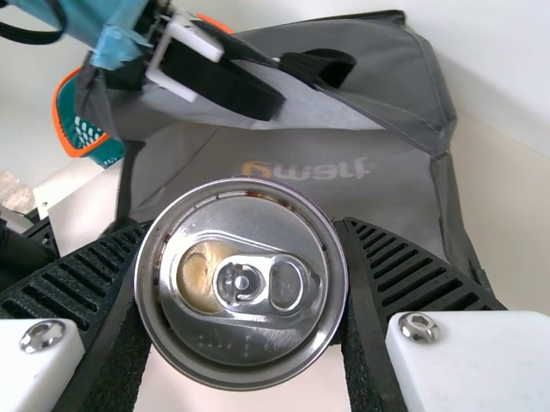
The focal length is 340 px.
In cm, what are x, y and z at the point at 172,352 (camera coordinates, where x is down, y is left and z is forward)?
(3.6, 2.5, 8.3)

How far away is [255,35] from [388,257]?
392 millimetres

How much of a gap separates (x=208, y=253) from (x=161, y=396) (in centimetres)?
36.7

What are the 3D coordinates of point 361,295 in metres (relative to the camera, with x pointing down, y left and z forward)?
(0.022, -0.021, 0.081)

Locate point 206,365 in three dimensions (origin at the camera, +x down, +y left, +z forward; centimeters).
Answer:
(4.0, 1.7, 8.4)

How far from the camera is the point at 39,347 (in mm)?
60

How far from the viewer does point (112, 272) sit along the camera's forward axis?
89mm

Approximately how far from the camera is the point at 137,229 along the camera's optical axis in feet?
0.344

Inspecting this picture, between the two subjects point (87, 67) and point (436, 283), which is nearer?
point (436, 283)

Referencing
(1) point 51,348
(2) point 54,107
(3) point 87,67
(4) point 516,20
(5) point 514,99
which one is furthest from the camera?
(2) point 54,107

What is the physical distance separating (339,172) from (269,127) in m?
0.151

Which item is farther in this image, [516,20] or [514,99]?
[514,99]

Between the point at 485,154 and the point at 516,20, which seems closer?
the point at 516,20

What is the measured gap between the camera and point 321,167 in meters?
0.423

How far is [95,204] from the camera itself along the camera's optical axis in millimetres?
562

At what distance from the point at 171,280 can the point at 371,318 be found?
0.165 ft

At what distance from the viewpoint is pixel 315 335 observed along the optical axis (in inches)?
3.36

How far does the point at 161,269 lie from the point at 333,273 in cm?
4.5

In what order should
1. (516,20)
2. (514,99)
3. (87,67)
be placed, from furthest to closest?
(514,99) → (516,20) → (87,67)

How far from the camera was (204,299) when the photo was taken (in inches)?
3.41

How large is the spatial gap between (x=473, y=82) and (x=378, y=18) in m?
0.164

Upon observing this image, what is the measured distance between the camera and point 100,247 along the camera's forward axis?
95 millimetres

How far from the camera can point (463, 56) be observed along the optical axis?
42.1 cm
